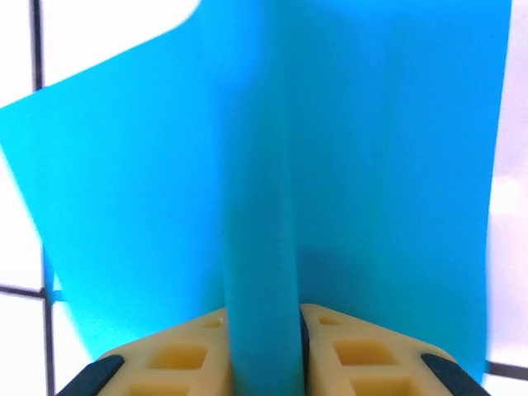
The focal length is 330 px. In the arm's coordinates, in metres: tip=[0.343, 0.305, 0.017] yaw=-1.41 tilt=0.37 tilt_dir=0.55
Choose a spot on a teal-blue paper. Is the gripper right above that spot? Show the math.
Teal-blue paper: pixel (114, 150)
Spot straight below the gripper: (270, 321)
Error right in the image ≈ -0.046 m
Error up in the image ≈ 0.050 m
Image right, in the arm's axes = (cos(yaw), sin(yaw)) = (cos(-1.41), sin(-1.41)) = (0.160, -0.987)
Image up, in the arm's axes = (-sin(yaw), cos(yaw)) = (0.987, 0.160)
Move = error right * image right + error up * image up = -0.046 * (0.160, -0.987) + 0.050 * (0.987, 0.160) = (0.042, 0.053) m
Goal = tip + move = (0.343, 0.305) + (0.042, 0.053) = (0.385, 0.358) m
Distance to move = sqrt(0.042^2 + 0.053^2) = 0.068 m
Lined up (within 0.02 m)? 0.068 >= 0.02, so no
